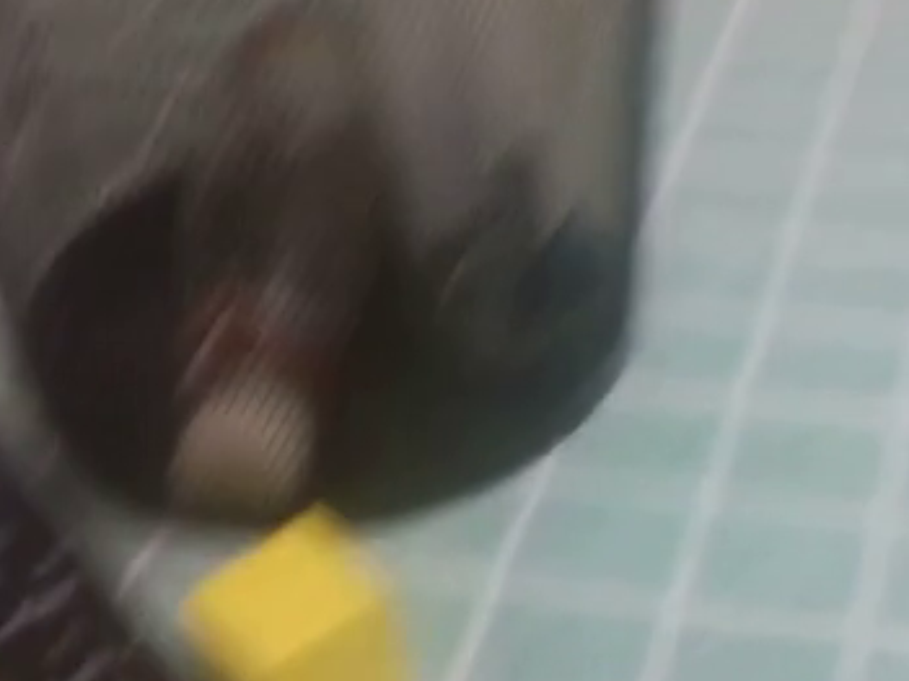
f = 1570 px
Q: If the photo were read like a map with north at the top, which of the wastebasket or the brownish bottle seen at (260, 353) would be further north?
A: The wastebasket
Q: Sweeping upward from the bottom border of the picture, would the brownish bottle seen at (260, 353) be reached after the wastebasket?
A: No
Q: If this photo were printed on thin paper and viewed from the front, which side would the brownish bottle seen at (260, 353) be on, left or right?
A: Left
